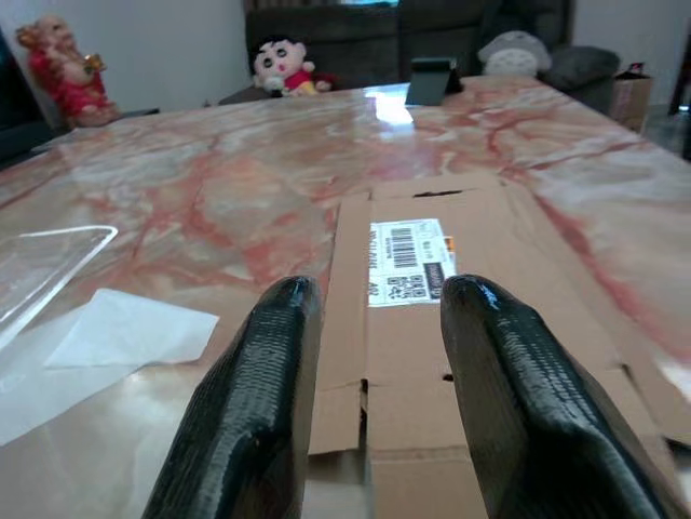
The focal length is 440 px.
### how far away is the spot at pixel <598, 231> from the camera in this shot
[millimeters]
Roughly 295 millimeters

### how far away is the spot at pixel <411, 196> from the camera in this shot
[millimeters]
Roughly 348 millimeters

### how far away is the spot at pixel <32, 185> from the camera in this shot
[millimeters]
Roughly 580 millimeters

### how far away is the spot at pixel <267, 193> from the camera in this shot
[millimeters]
Roughly 436 millimeters

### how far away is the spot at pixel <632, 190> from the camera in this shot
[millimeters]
Roughly 342 millimeters

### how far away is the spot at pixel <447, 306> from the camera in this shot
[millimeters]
Roughly 100 millimeters

